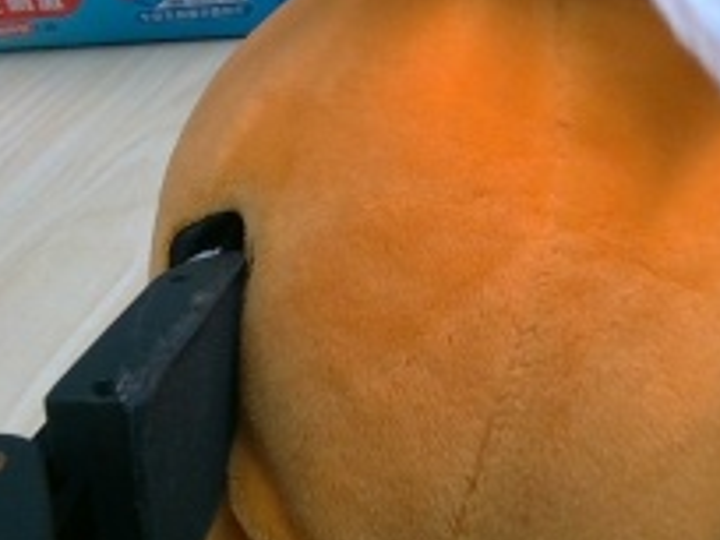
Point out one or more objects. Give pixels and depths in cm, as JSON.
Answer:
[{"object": "orange plush ball", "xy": [513, 340], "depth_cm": 6.9}]

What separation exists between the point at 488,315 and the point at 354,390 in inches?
0.57

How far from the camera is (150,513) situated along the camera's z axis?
66mm

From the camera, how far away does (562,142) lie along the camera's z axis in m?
0.074

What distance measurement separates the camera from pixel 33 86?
0.268 m

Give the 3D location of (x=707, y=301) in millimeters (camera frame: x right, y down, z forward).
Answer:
(34, 3, 72)

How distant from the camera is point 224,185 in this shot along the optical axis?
0.295 ft

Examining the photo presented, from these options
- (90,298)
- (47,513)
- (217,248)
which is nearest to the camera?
(47,513)

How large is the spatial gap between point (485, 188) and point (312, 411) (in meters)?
0.027

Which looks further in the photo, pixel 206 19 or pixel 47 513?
pixel 206 19

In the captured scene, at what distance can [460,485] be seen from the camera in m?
0.068

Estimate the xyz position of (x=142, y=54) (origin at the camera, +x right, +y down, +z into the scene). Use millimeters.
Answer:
(-76, -77, 278)

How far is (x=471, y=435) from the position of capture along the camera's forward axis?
2.68 inches

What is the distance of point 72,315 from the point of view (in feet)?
0.680

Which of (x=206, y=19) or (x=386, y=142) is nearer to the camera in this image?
(x=386, y=142)

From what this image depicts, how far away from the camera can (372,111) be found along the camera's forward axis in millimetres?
79

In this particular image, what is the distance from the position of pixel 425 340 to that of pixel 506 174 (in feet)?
0.058
